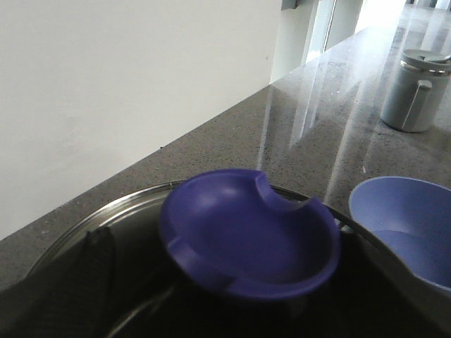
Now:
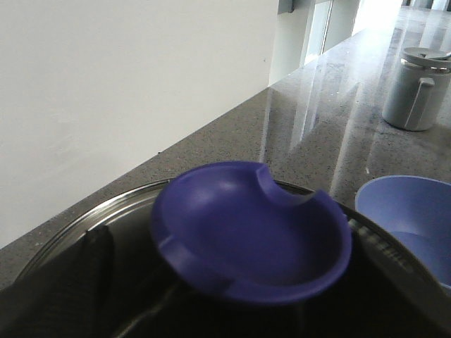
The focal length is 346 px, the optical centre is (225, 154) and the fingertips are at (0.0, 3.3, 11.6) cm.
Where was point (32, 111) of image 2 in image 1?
[40, 106]
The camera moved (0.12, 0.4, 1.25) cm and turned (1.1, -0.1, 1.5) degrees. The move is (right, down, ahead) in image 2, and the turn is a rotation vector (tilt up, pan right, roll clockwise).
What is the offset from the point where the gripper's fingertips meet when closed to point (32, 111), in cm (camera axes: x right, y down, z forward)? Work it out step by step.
Same point in image 1: (40, 106)
Lens distortion: small
Without the rotation = (40, 106) rotated by (-1.1, 0.1, -1.5) degrees = (40, 118)
Shift in x = 40 - 32 = 8 px, too small to triangulate
Estimated depth ≈ 30.6 cm
Right of the camera ≈ -16.9 cm
Down from the camera ≈ -3.8 cm
Offset = (right, down, depth) - fingertips = (-16.9, -3.8, 30.6) - (0.0, 3.3, 11.6) = (-16.9, -7.1, 19.0) cm
Would closing now pinch that exact spot? no
